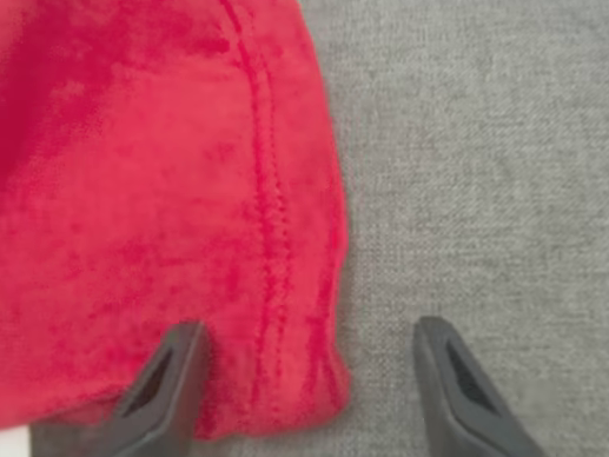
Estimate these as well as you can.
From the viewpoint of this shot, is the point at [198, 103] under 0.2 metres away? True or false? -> true
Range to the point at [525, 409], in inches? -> ~3.6 inches
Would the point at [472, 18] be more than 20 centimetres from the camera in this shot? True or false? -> false
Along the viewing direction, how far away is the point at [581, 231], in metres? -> ~0.108 metres
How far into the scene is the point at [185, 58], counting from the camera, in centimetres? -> ~15.0 centimetres
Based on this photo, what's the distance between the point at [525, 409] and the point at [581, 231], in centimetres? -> ~3.7 centimetres
